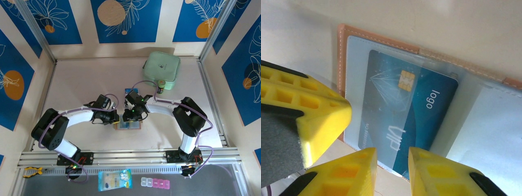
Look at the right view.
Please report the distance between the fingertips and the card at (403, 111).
2.8 centimetres
